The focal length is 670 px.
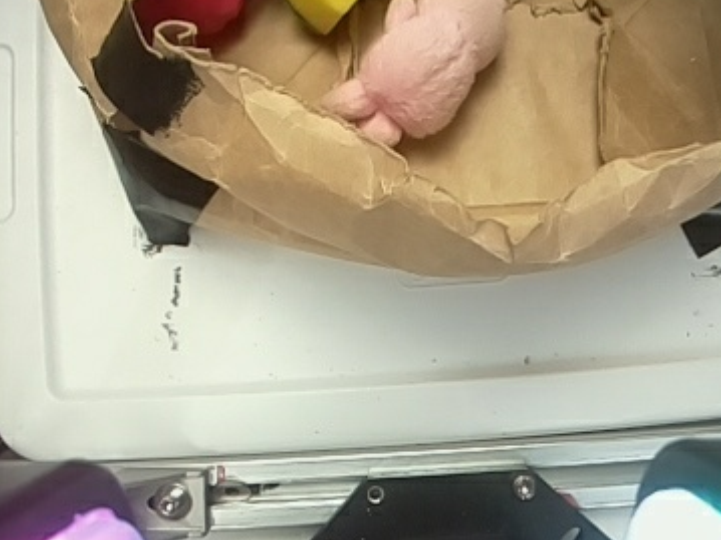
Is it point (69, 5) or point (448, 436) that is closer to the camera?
point (69, 5)

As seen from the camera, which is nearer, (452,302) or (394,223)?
(394,223)

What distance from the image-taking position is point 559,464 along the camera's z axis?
0.27 metres

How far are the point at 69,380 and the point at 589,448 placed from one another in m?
0.22

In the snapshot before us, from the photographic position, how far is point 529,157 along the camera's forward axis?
0.28 m

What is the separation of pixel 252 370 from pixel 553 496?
0.434ft

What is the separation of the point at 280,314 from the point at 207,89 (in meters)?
0.14

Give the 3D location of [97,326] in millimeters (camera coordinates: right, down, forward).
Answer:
(-114, 24, 286)

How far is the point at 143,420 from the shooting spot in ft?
0.92

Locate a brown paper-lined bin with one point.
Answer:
[559, 199]

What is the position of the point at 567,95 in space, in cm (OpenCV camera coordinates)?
(8.7, -7.4, 27.7)

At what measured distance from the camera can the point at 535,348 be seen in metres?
0.28

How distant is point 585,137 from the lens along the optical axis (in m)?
0.28

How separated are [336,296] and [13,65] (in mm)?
184

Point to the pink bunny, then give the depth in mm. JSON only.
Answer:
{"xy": [436, 59], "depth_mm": 240}

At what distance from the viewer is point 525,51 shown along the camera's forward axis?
0.919 feet

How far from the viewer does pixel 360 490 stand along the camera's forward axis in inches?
10.40

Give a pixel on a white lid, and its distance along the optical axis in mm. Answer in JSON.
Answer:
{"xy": [458, 342], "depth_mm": 280}

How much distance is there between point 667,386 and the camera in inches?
10.80

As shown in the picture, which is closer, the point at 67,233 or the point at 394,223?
the point at 394,223
